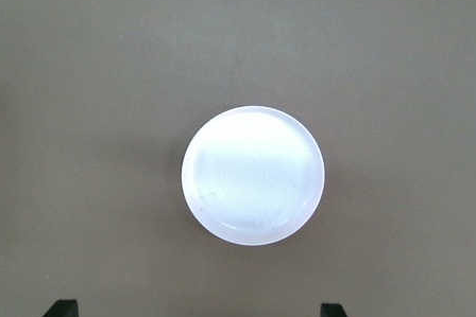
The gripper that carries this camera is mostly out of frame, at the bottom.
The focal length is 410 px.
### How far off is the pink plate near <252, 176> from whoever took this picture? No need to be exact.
549mm or so.

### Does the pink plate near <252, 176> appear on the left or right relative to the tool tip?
That's right.

